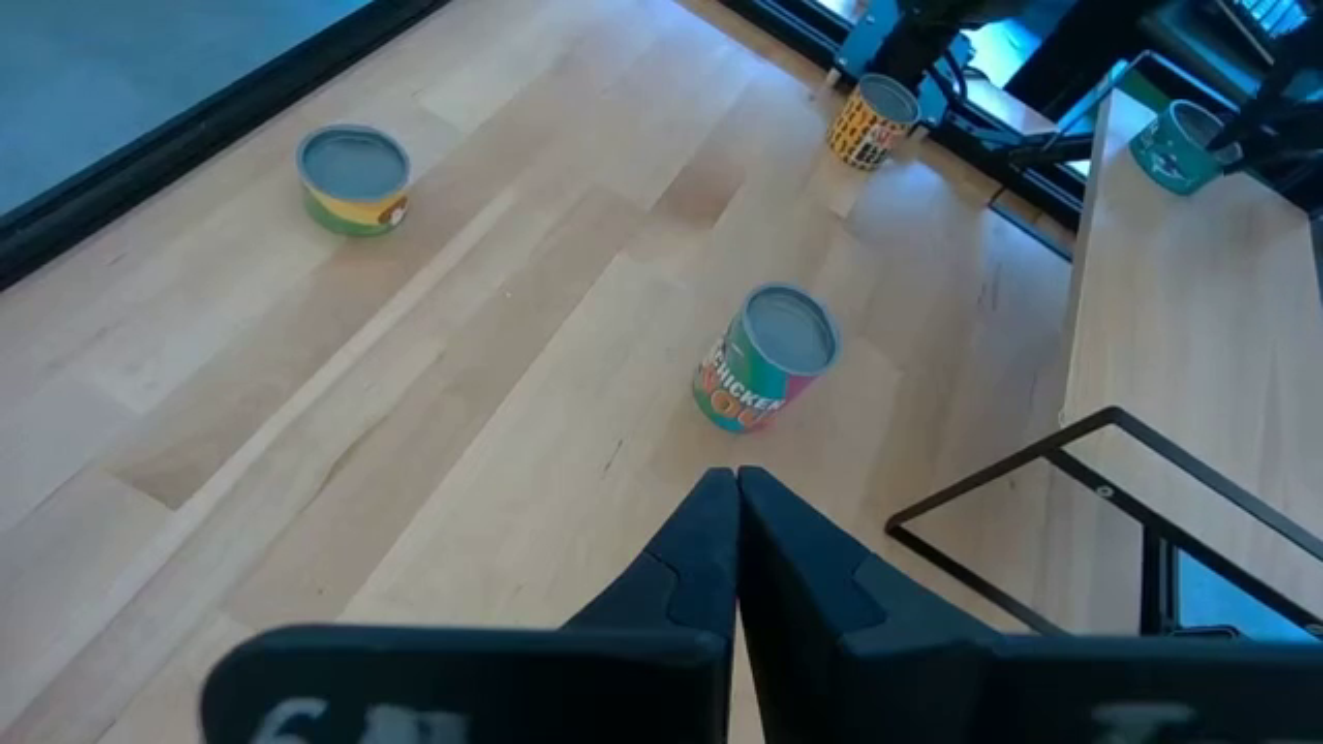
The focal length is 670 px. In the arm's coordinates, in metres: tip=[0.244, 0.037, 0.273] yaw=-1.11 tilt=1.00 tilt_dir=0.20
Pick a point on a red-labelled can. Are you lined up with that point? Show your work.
Red-labelled can: pixel (765, 358)
Spot straight below the gripper: (482, 718)
Error right in the picture ≈ 0.120 m
Error up in the picture ≈ 0.181 m
Picture right, in the arm's axes = (cos(yaw), sin(yaw)) = (cos(-1.11), sin(-1.11)) = (0.445, -0.896)
Picture up, in the arm's axes = (-sin(yaw), cos(yaw)) = (0.896, 0.445)
Move = error right * picture right + error up * picture up = 0.120 * (0.445, -0.896) + 0.181 * (0.896, 0.445) = (0.216, -0.027) m
Target = tip + move = (0.244, 0.037) + (0.216, -0.027) = (0.460, 0.010) m
Length of the move = sqrt(0.216^2 + (-0.027)^2) = 0.218 m
Lined up (within 0.02 m)? 0.218 >= 0.02, so no
